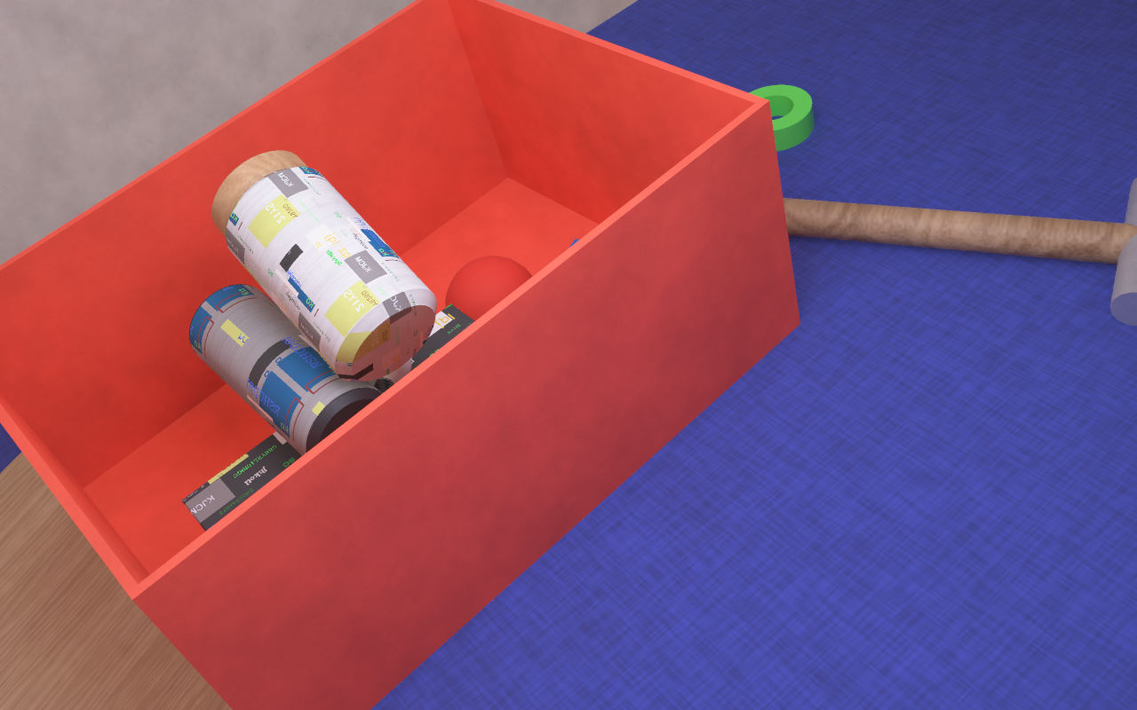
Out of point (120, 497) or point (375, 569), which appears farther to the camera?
point (120, 497)

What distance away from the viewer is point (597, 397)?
0.633 m

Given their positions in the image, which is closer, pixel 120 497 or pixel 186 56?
pixel 120 497

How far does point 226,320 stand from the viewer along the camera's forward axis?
2.159 ft

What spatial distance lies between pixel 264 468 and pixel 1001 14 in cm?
67.0

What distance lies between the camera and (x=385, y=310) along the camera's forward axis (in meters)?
0.579

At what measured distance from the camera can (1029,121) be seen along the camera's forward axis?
82.5 centimetres

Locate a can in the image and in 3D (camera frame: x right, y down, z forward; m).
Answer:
(274, 366), at (-0.159, 0.006, 0.628)

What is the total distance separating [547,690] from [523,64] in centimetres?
41.7

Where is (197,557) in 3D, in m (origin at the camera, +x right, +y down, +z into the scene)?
(-0.159, 0.087, 0.497)

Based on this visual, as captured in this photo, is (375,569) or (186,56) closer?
(375,569)

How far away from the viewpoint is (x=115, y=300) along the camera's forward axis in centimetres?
74.6

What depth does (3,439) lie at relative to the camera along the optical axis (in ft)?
2.790

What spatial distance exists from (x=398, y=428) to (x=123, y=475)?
0.334m

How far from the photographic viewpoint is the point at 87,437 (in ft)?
2.540

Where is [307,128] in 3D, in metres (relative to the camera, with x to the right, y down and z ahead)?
(-0.176, -0.153, 0.785)

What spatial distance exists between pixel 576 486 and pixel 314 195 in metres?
0.215

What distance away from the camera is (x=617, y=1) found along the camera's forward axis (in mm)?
1524
